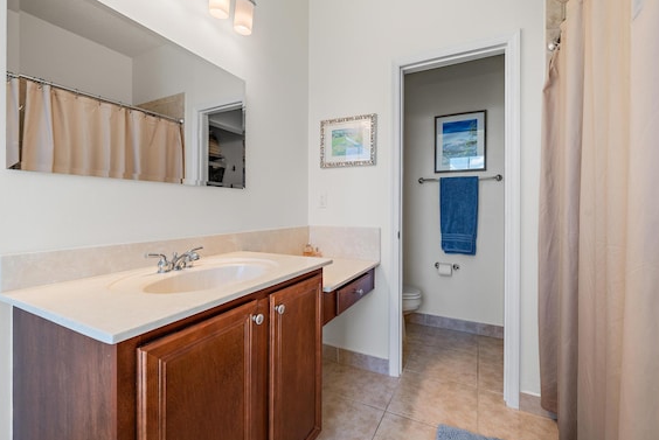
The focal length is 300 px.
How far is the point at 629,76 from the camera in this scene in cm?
77

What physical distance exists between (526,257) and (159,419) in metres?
1.75

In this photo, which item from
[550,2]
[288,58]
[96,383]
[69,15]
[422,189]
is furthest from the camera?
[422,189]

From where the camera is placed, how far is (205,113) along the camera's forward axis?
56.5 inches

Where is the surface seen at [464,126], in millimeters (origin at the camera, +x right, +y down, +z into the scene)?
(1195, -829, 2605)

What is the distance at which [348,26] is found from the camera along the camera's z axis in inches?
80.8

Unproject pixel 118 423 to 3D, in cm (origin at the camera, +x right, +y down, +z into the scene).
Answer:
(-42, 40, 61)

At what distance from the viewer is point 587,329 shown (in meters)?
1.03

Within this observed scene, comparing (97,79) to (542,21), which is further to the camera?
(542,21)

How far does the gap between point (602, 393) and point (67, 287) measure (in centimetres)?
167

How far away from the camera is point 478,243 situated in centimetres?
261

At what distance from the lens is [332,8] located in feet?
6.93

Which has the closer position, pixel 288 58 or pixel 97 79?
pixel 97 79

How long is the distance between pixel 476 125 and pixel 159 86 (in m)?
2.39

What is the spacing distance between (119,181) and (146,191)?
10 cm

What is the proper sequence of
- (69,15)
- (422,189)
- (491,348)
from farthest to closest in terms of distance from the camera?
(422,189) → (491,348) → (69,15)

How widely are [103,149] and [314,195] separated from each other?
1.32m

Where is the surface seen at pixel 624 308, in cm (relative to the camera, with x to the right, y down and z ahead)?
(75, 22, 75)

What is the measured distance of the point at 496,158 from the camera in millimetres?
2494

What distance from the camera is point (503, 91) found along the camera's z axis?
2.46 meters

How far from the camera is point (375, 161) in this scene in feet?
6.41

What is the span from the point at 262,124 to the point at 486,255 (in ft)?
6.98

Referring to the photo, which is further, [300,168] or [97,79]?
[300,168]
